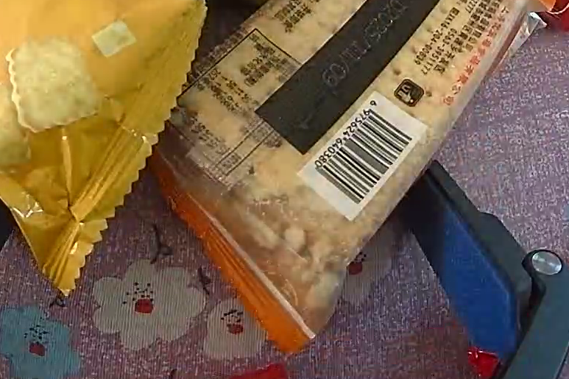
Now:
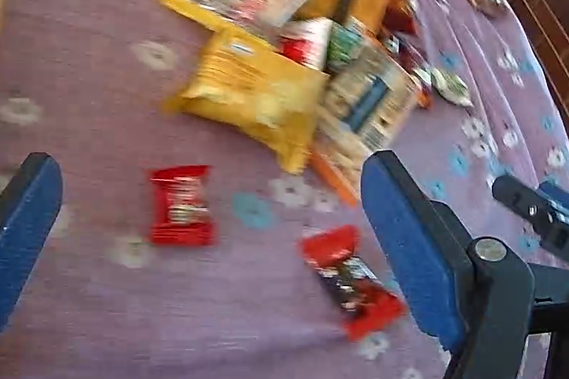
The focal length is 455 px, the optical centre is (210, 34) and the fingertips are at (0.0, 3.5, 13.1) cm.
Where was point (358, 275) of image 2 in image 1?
out of view
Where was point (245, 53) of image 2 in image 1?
out of view
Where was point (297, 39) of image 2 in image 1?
out of view
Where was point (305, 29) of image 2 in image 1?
out of view
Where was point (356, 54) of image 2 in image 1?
out of view
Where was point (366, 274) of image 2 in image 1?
out of view
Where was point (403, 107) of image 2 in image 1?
[483, 32]
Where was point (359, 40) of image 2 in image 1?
out of view
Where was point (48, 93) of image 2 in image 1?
out of view
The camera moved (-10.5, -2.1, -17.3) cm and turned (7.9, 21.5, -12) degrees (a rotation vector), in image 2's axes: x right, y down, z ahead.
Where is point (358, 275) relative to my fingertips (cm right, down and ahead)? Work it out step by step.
In image 1: out of view, so can't triangulate
Depth ≈ 20.2 cm
Right of the camera ≈ 7.6 cm
Down from the camera ≈ 12.4 cm
Offset = (right, down, depth) - fingertips = (7.6, 12.4, 20.2) - (0.0, 3.5, 13.1) = (7.6, 8.9, 7.1) cm
Would closing now pinch that exact spot? no
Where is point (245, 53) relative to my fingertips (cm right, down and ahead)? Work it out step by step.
In image 1: out of view, so can't triangulate
Depth ≈ 24.9 cm
Right of the camera = (x - centre x) · depth / focal length = (245 - 210) · 24.9 / 455 = 1.9 cm
Down from the camera = (y - centre y) · depth / focal length = (53 - 34) · 24.9 / 455 = 1.0 cm
Offset = (right, down, depth) - fingertips = (1.9, 1.0, 24.9) - (0.0, 3.5, 13.1) = (1.9, -2.5, 11.8) cm
Would closing now pinch that exact spot? no
